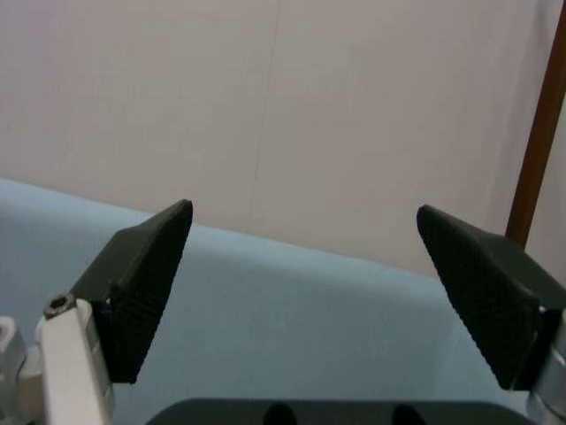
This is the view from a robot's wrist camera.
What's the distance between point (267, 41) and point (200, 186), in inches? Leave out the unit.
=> 13.2
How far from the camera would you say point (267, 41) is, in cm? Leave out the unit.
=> 74.5
